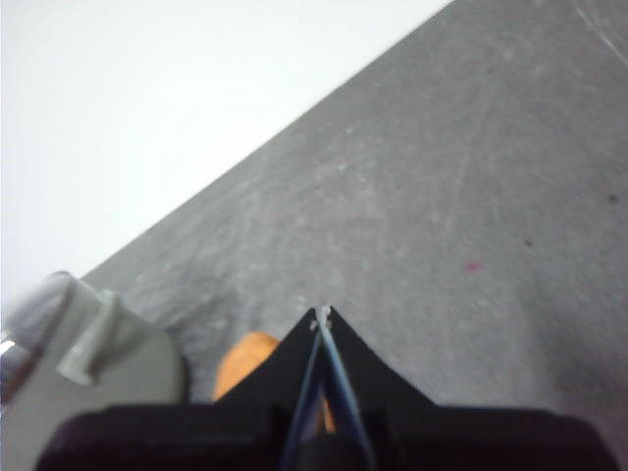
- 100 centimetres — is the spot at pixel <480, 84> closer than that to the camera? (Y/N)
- Y
